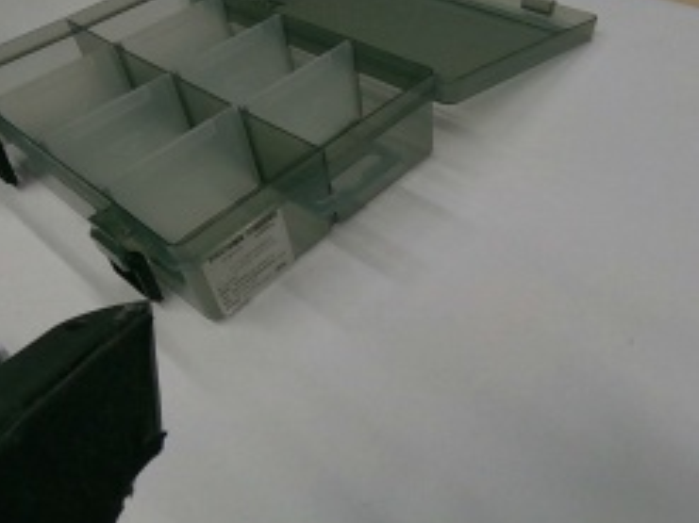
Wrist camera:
how far is the box at (x=213, y=106) from the label at (x=247, y=261) in real life
Reply in plain English.

The direct distance between the label at (x=247, y=261) and the box at (x=213, y=106) works out to 8 centimeters.

Pick the nearer of the label and the box. Reply in plain English.

Between the label and the box, the one that comes first in depth is the label.

Tell me how wide the label is. Reply in plain English.

To fit around the label, the fingers should spread 3 centimeters.

